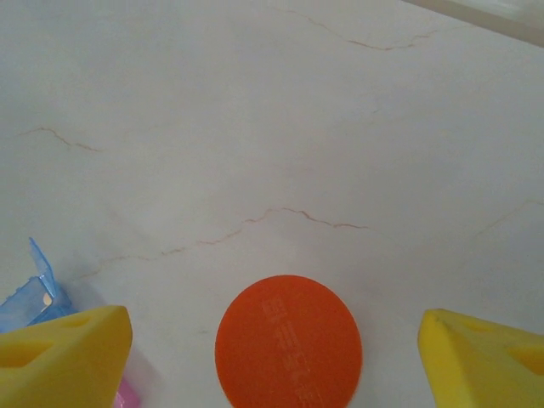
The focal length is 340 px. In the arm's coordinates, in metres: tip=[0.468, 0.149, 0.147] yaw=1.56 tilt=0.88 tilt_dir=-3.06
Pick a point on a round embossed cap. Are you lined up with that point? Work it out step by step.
Round embossed cap: at (290, 348)
Where the gripper would land if lowered straight down: (280, 327)
Error right in the picture ≈ 0.003 m
Error up in the picture ≈ -0.006 m
Picture right, in the arm's axes = (cos(yaw), sin(yaw)) = (cos(1.56), sin(1.56)) = (0.011, 1.000)
Picture up, in the arm's axes = (-sin(yaw), cos(yaw)) = (-1.000, 0.011)
Move = error right × picture right + error up × picture up = 0.003 × (0.011, 1.000) + (-0.006) × (-1.000, 0.011) = (0.006, 0.003) m
Target = tip + move = (0.468, 0.149) + (0.006, 0.003) = (0.474, 0.152) m
Length of the move = √(0.006² + 0.003²) = 0.007 m
Lined up (within 0.02 m)? 0.007 < 0.02, so yes
